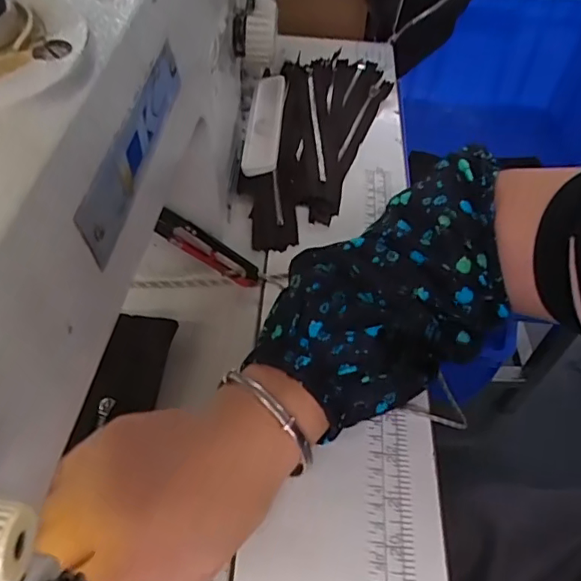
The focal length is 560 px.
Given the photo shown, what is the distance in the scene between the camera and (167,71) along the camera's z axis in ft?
0.737

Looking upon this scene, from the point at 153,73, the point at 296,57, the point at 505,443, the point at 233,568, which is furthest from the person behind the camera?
the point at 505,443

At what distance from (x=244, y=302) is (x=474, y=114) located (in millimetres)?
763

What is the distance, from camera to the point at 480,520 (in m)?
0.459

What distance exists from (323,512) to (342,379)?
80mm

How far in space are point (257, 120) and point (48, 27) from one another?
0.232 metres

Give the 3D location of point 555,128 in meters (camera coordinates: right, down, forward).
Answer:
(0.501, -0.307, 1.059)

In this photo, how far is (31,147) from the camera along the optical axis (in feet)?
0.495

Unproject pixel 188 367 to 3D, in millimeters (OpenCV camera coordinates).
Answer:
(-66, 50, 363)

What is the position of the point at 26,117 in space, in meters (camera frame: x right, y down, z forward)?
(-0.073, -0.048, 0.154)

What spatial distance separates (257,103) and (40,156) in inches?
11.14

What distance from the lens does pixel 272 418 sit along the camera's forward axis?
27.5 cm

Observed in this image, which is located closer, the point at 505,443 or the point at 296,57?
the point at 296,57

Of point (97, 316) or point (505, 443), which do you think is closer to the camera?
point (97, 316)

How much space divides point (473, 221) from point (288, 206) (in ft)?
0.504

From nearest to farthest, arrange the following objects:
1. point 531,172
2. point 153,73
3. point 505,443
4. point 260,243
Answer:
point 153,73 → point 531,172 → point 260,243 → point 505,443

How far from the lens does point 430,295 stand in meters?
0.316

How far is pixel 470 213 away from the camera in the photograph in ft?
1.135

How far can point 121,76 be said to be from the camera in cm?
19.2

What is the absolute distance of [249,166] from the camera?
0.377m

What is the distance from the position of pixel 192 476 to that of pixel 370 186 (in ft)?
0.967

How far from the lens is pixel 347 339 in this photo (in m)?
0.286

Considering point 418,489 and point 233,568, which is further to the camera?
point 418,489
